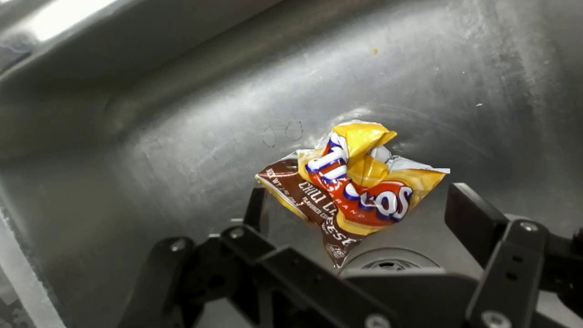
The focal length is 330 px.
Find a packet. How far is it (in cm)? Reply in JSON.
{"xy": [351, 187], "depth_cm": 23.2}
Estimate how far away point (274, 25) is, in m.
0.268
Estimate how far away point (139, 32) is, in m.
0.198
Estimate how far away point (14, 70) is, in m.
0.182
